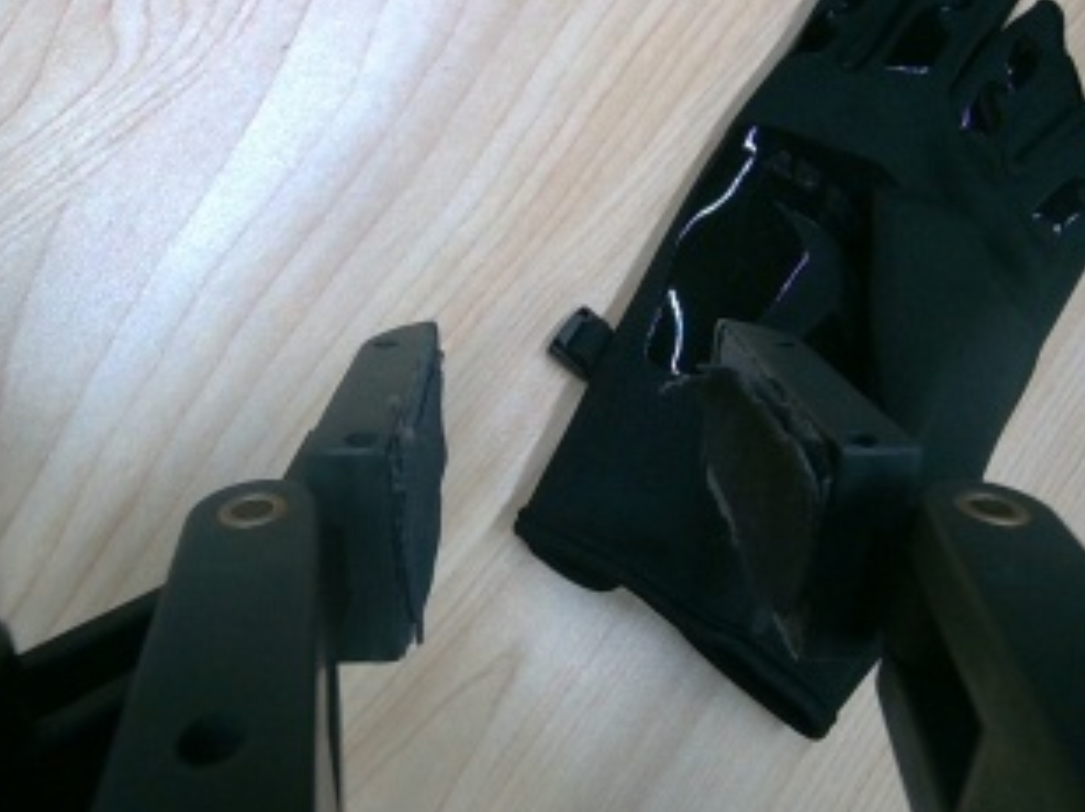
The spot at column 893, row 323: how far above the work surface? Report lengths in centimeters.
2 centimetres.
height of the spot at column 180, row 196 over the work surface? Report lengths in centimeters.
0 centimetres.
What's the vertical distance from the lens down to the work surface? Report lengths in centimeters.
17 centimetres.
